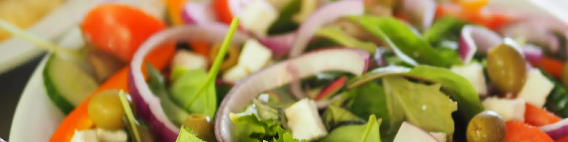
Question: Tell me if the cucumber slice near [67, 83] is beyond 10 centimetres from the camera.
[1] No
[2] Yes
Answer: 2

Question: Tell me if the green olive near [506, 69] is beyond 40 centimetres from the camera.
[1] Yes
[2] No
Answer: 2

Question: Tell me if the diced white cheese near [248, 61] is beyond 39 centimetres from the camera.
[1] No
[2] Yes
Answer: 1

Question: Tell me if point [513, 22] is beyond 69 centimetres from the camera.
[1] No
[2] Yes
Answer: 1

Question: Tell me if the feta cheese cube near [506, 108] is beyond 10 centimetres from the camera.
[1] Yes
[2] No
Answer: 1

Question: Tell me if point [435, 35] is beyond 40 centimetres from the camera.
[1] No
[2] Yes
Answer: 1

